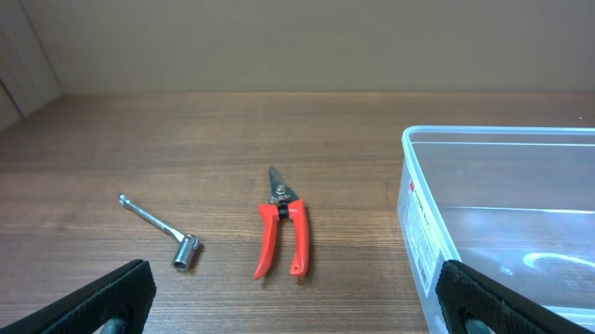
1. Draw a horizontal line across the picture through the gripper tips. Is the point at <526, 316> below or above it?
below
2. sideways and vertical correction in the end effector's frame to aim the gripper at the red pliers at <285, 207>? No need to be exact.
1 centimetre to the left; 12 centimetres down
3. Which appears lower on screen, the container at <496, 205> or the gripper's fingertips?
the gripper's fingertips
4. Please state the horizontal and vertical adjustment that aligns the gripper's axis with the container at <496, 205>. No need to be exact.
22 centimetres to the right, then 11 centimetres down
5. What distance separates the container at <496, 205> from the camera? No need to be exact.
33 centimetres
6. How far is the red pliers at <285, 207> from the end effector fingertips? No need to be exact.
24 centimetres
